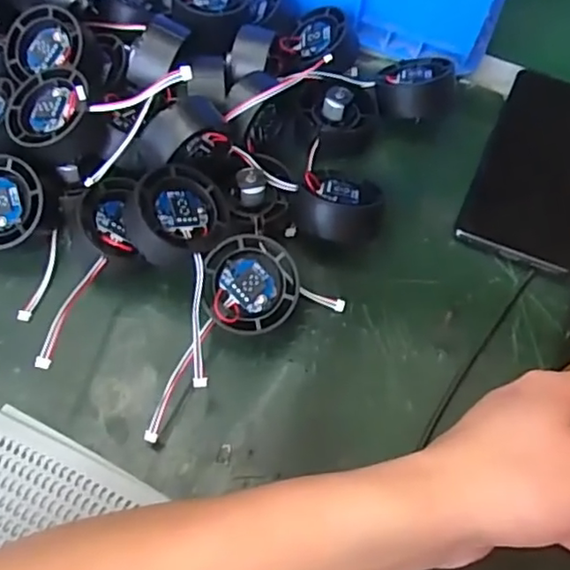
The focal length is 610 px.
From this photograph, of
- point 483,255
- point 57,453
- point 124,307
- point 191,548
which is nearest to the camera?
point 191,548

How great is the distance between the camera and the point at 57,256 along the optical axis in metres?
0.360

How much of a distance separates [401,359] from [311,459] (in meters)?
0.075

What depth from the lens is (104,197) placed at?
0.343m

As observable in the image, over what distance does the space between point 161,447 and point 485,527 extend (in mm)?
160

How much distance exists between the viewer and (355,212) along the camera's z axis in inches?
13.90

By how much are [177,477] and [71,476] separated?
0.169 feet

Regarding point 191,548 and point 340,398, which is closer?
point 191,548

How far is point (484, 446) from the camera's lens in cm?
24.0

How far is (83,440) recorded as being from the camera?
31.0 centimetres

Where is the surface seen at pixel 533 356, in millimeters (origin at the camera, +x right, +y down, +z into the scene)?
(142, 41, 352)

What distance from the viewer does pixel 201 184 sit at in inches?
13.41

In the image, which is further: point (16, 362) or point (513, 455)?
point (16, 362)

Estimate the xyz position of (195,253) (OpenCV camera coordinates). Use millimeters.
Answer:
(-47, -17, 323)

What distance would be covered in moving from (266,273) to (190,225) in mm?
49

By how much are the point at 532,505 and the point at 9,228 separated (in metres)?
0.297

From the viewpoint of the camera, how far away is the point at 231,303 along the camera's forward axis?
330mm

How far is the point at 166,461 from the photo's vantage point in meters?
0.308

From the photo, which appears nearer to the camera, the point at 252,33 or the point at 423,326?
the point at 423,326

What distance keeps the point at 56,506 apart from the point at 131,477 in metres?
0.037

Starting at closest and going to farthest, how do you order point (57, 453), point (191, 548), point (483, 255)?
point (191, 548) → point (57, 453) → point (483, 255)

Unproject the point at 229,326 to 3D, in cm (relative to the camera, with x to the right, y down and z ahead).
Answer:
(-2.9, 2.2, 32.3)

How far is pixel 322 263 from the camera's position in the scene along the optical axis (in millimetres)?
373
